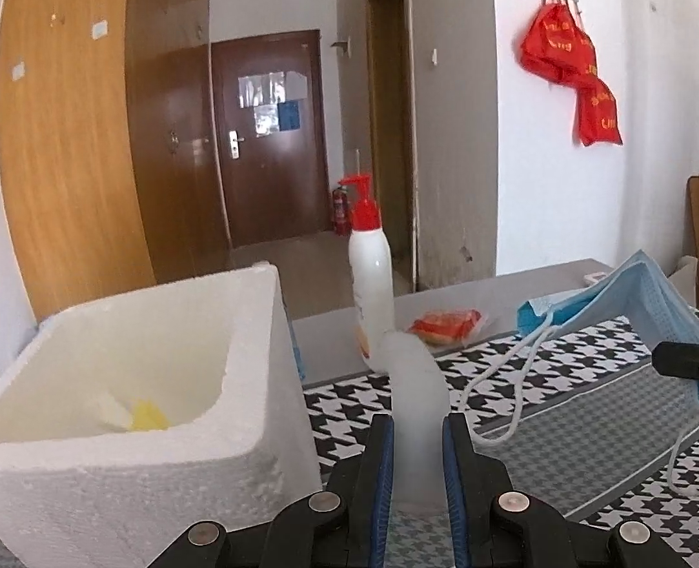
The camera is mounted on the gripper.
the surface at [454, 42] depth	1433 millimeters
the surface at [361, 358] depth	438 millimeters
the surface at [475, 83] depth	1370 millimeters
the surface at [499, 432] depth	301 millimeters
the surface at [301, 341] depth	491 millimeters
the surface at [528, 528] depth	58 millimeters
